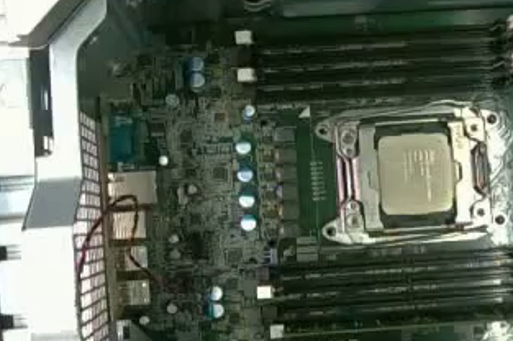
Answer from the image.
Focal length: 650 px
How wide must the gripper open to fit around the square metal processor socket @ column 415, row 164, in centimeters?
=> I'd estimate 4.1 cm.
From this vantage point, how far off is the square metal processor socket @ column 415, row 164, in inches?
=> Roughly 13.9 in.
